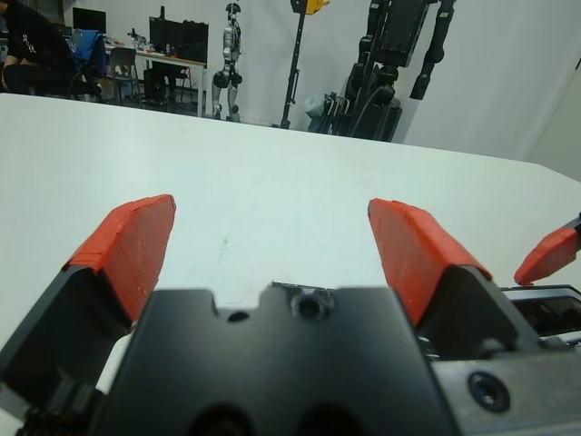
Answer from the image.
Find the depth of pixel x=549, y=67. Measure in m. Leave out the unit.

1.81

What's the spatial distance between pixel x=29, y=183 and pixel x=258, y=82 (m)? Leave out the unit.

2.35

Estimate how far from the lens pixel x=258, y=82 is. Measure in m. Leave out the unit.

2.28

